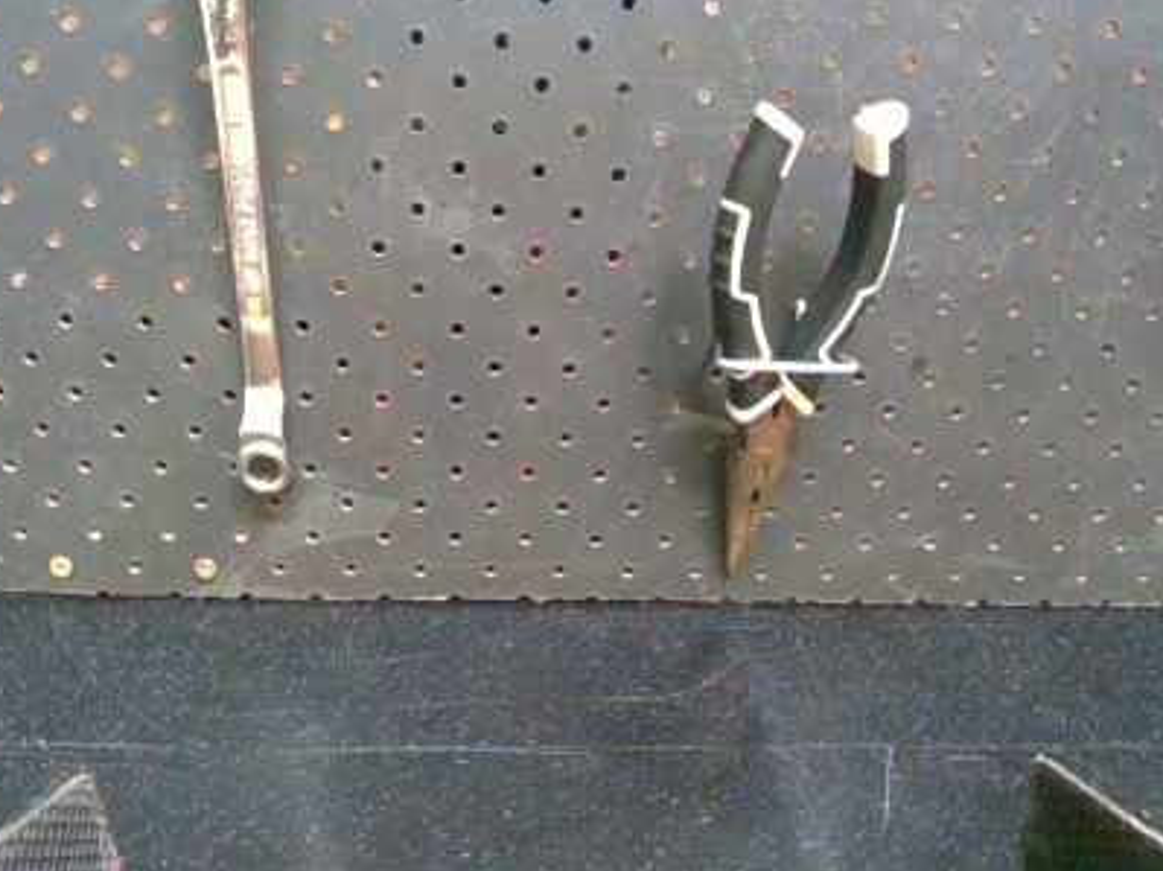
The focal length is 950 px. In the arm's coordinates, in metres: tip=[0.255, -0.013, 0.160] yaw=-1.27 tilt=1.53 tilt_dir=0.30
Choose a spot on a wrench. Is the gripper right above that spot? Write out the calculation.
Wrench: at (240, 211)
Spot straight below the gripper: below the picture
Offset right in the picture: about -0.109 m
Offset up in the picture: about 0.224 m
Picture right, in the arm's axes = (cos(yaw), sin(yaw)) = (cos(-1.27), sin(-1.27)) = (0.296, -0.955)
Picture up, in the arm's axes = (-sin(yaw), cos(yaw)) = (0.955, 0.296)
Move = offset right * picture right + offset up * picture up = -0.109 * (0.296, -0.955) + 0.224 * (0.955, 0.296) = (0.182, 0.170) m
New position = tip + move = (0.255, -0.013) + (0.182, 0.170) = (0.437, 0.157) m
Distance to move = sqrt(0.182^2 + 0.170^2) = 0.249 m
Lined up (within 0.02 m)? 0.249 >= 0.02, so no
